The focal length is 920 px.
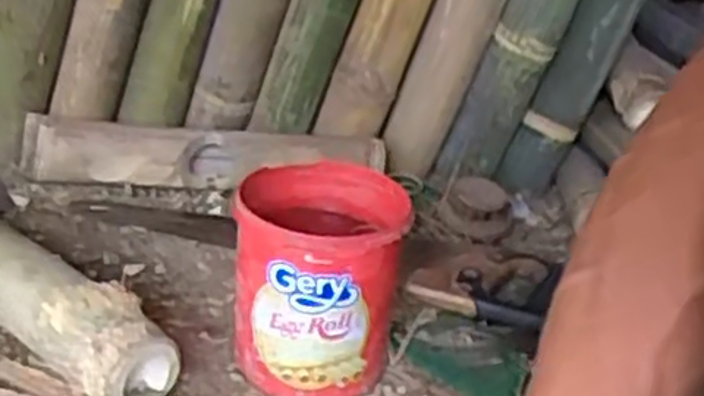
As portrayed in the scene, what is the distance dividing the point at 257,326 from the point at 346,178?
0.155m

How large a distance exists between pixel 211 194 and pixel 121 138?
11.5 cm

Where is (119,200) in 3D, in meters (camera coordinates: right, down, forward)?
(-0.253, 0.002, 0.994)

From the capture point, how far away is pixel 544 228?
1088 mm

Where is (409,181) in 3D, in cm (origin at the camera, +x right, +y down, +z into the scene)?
(6.9, -2.1, 111.1)

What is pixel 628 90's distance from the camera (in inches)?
42.74

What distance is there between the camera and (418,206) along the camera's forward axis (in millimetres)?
1103

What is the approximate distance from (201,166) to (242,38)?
0.513ft

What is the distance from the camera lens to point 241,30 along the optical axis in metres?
1.044

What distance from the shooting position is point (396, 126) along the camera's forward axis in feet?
3.652

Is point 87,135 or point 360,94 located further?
point 360,94

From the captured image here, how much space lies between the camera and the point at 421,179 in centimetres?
112.5

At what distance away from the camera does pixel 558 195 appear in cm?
116.2

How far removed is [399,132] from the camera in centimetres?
111.8

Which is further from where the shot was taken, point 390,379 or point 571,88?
point 571,88

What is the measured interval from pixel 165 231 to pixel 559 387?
24.09 inches

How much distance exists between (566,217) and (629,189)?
2.373 feet

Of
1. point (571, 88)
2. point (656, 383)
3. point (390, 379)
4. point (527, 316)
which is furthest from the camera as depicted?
point (571, 88)

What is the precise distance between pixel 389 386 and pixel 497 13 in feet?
1.586

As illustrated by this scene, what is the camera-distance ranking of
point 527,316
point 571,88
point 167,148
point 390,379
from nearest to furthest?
point 390,379 < point 527,316 < point 167,148 < point 571,88

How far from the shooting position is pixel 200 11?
3.205ft

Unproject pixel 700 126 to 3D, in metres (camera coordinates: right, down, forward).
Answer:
(0.140, -0.029, 0.380)
